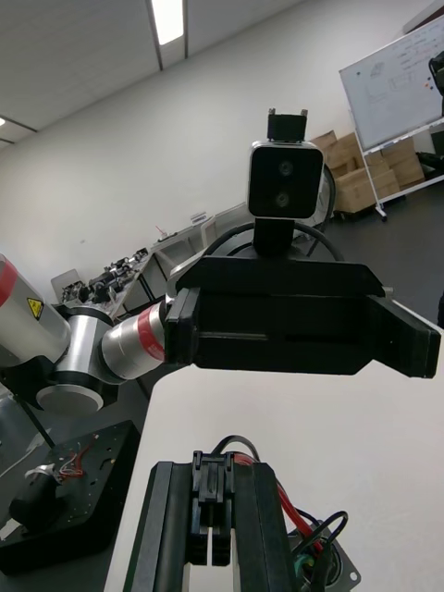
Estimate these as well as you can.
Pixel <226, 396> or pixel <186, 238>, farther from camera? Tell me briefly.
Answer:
Pixel <186, 238>, it's more distant.
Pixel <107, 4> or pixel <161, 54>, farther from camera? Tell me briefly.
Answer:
Pixel <161, 54>, it's more distant.
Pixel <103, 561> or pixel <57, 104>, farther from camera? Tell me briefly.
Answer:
Pixel <57, 104>, it's more distant.
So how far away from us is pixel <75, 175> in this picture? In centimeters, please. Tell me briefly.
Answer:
About 471 cm.
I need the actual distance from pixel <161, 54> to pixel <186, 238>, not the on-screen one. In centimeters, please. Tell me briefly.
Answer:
Around 211 cm.
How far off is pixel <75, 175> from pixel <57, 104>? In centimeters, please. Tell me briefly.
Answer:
roughly 83 cm
